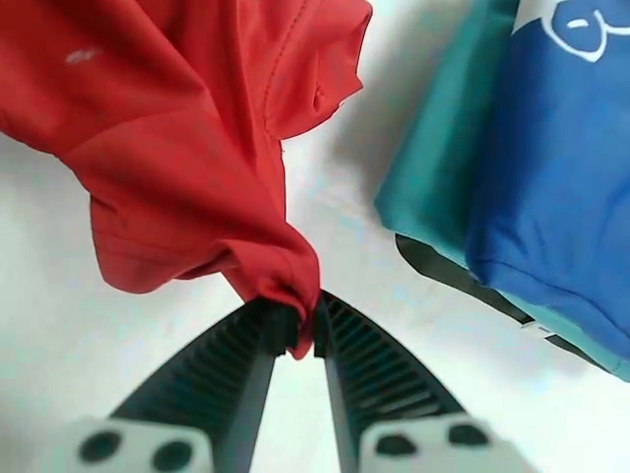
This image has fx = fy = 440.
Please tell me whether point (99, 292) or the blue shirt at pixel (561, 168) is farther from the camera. point (99, 292)
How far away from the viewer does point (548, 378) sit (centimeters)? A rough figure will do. 25 cm
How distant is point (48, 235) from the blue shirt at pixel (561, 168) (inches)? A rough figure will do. 8 in
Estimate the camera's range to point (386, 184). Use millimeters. 178 mm
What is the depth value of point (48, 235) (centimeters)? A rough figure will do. 20 cm
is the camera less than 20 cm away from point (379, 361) yes
